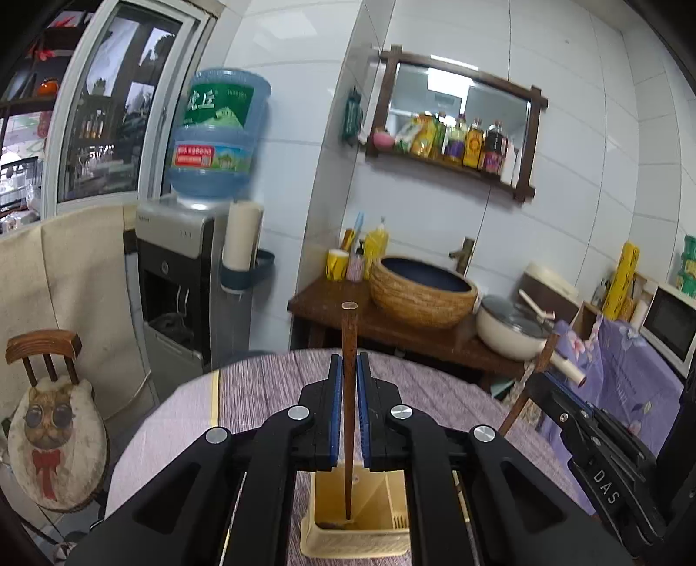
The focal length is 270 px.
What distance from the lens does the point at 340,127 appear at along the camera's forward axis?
76.6 cm

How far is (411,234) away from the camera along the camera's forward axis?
1.102m

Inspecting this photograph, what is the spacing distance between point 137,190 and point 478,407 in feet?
3.735

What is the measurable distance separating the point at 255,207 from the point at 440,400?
24.14 inches

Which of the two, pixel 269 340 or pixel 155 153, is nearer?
pixel 155 153

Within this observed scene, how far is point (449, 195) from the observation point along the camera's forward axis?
1.011 metres

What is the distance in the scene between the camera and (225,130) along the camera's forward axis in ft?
1.778

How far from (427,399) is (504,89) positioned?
1.229 meters

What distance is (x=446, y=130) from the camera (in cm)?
86.5

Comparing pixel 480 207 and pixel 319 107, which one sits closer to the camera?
pixel 319 107

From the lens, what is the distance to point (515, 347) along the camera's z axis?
675 millimetres

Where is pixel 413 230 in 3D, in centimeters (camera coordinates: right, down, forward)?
(27.3, -26.6, 109.4)

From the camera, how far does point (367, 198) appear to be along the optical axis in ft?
3.613

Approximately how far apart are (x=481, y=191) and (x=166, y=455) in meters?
1.263

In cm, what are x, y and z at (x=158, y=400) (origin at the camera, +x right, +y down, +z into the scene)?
(-82.0, 46.5, 86.4)

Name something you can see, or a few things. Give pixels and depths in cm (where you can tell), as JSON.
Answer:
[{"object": "round table", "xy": [269, 392], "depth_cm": 44.4}, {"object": "water dispenser", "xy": [182, 278]}, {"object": "brown wooden chopstick", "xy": [348, 331], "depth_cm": 11.8}, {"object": "cat cushion", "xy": [52, 431]}, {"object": "cream plastic utensil holder", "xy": [354, 542]}]

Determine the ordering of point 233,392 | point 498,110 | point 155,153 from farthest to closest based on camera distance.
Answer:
1. point 498,110
2. point 155,153
3. point 233,392

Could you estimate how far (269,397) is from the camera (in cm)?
43.1
